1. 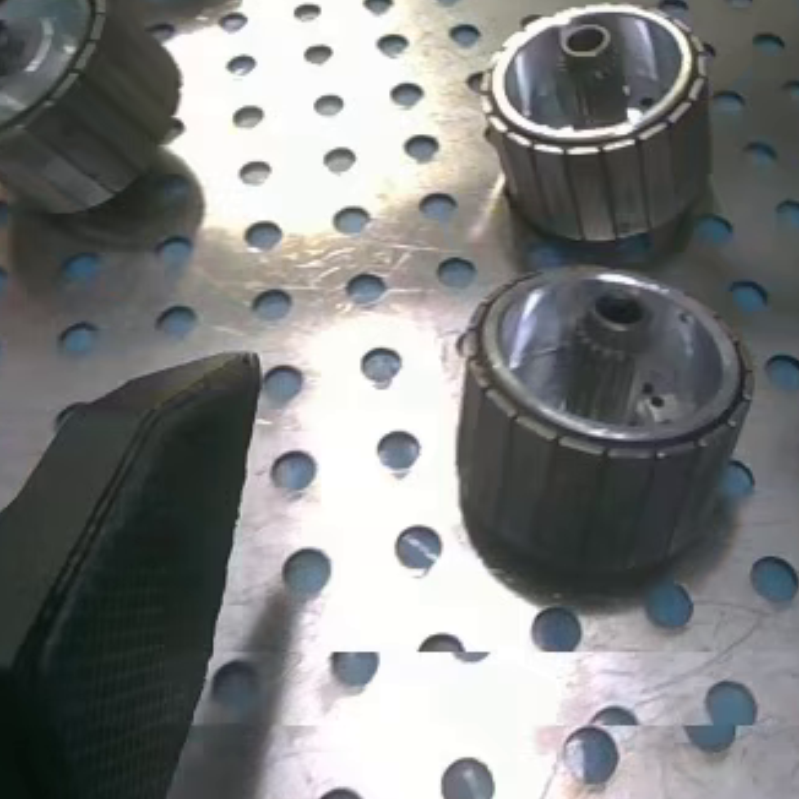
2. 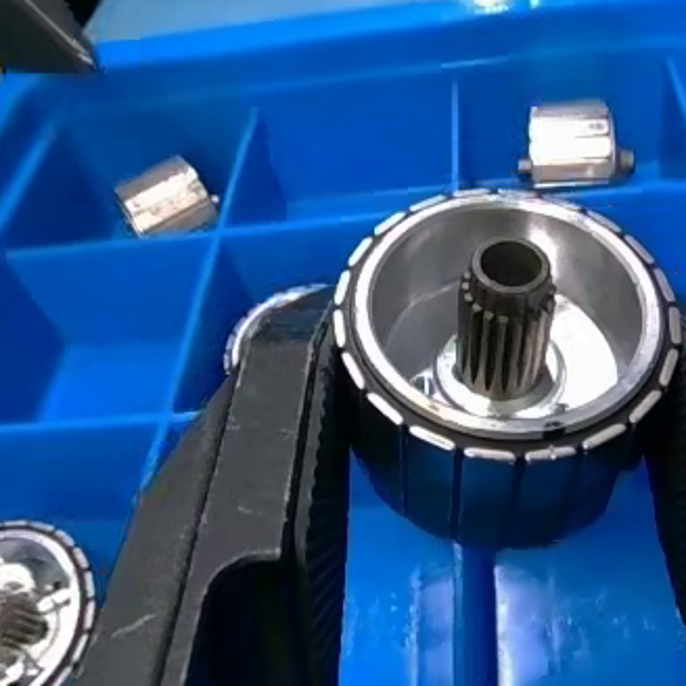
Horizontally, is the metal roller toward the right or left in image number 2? right
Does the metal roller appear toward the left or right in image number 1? right
